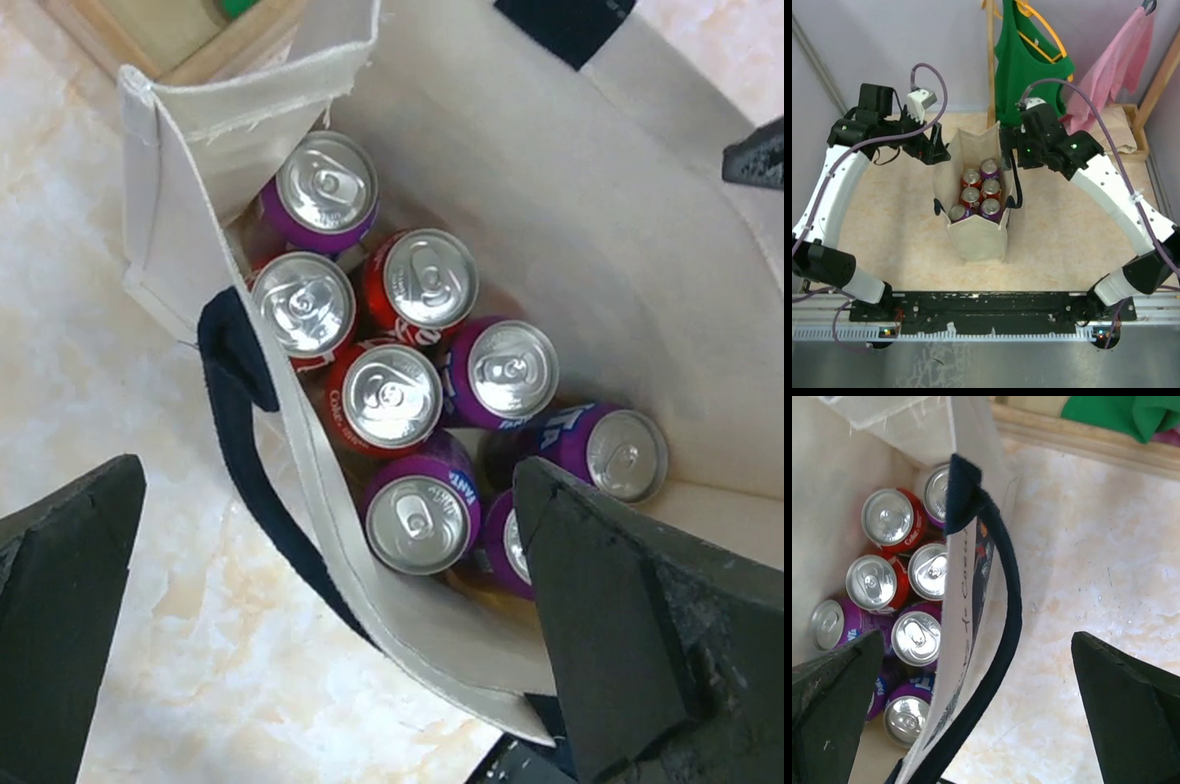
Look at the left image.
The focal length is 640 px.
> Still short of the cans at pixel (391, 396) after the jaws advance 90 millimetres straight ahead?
yes
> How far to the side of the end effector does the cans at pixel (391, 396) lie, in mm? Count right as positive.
32
